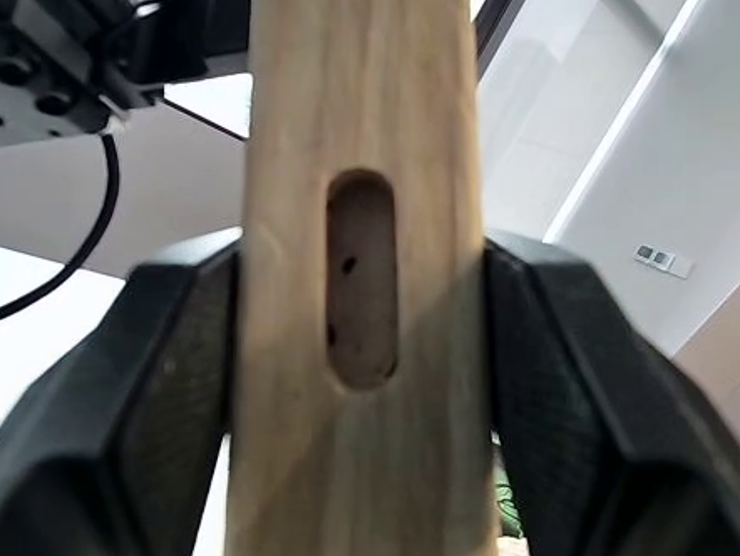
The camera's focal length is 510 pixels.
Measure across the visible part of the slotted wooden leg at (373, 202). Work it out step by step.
Real span: about 3.9 cm
Edges: (246, 202), (479, 202)
Span in the image = 479 - 246 = 233 px
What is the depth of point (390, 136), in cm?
8.8
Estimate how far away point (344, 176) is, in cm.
8.8
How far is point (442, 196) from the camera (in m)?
0.086
